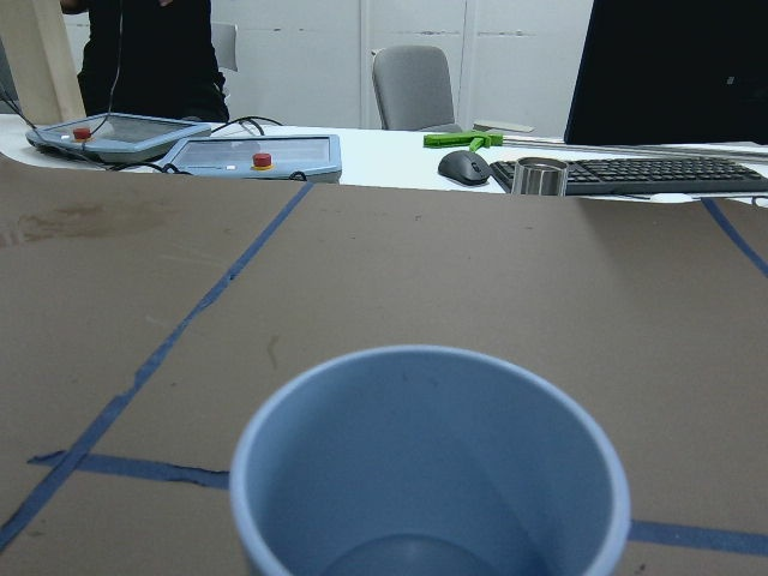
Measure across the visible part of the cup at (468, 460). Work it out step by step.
Physical span: about 8.4 cm
Edge pixels: (233, 460), (618, 460)
Span in the image = 618 - 233 = 385 px
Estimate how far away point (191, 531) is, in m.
0.220
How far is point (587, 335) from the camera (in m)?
0.349
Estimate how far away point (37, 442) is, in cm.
26.1
